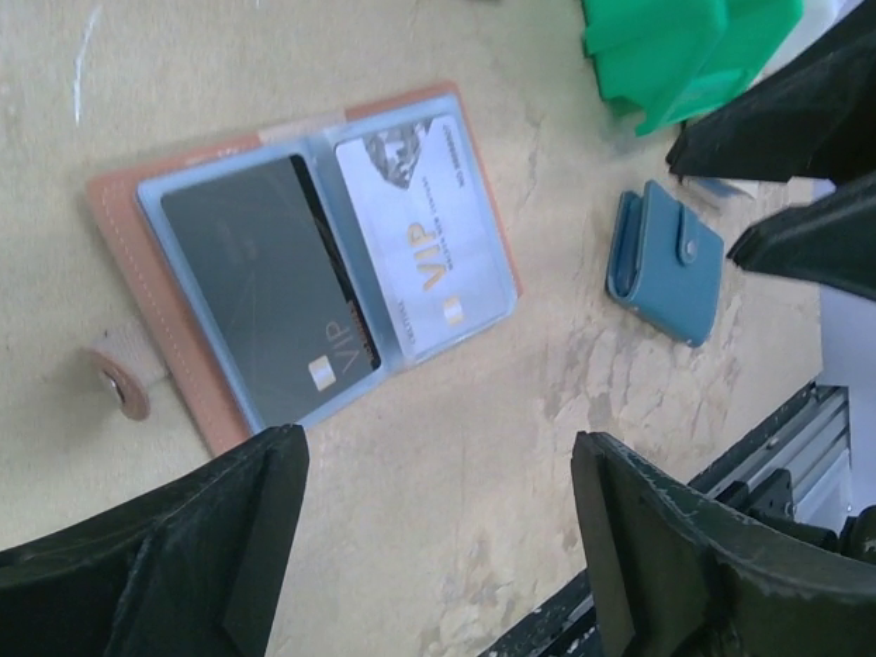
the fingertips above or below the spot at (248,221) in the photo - Below.
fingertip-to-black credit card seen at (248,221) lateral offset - 6.5 cm to the left.
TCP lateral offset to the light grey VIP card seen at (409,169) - 1.5 cm to the left.
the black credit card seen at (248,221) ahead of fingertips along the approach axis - 8.2 cm.
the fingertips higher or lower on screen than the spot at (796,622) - Higher.
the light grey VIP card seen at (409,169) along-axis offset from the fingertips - 12.6 cm.
